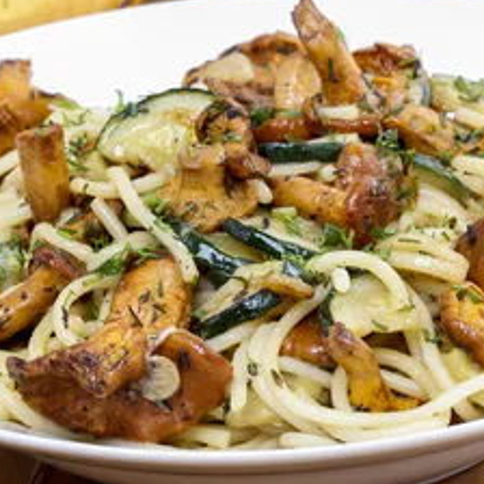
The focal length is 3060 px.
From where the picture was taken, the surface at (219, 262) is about 64.2 centimeters away.
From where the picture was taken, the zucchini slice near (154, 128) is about 67.6 centimeters away.
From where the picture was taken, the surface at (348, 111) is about 67.2 centimeters away.
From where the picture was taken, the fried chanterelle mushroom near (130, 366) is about 60.7 centimeters away.
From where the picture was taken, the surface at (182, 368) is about 61.1 centimeters away.
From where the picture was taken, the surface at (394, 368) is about 63.5 centimeters away.
